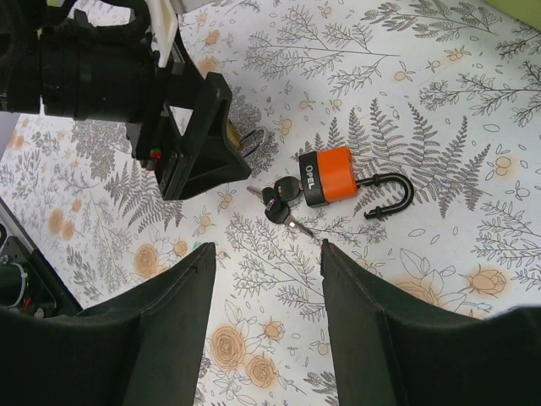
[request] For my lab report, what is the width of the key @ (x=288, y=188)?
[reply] 2.4 centimetres
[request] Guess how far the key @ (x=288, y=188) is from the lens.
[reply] 29.3 centimetres
